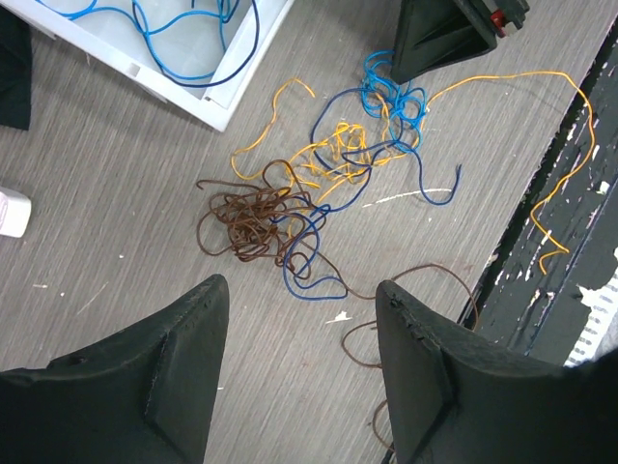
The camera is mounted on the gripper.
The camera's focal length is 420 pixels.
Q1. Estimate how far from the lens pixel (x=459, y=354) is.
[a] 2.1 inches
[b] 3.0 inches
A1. [b] 3.0 inches

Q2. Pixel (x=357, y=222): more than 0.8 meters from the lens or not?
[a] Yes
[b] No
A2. [b] No

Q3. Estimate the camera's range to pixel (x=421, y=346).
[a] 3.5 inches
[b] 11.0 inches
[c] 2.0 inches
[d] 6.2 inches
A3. [a] 3.5 inches

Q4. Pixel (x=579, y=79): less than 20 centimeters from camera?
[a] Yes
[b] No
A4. [b] No

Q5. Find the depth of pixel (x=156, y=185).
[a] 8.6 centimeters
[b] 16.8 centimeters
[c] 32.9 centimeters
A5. [c] 32.9 centimeters

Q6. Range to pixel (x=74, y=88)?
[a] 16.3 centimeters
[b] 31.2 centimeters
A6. [b] 31.2 centimeters

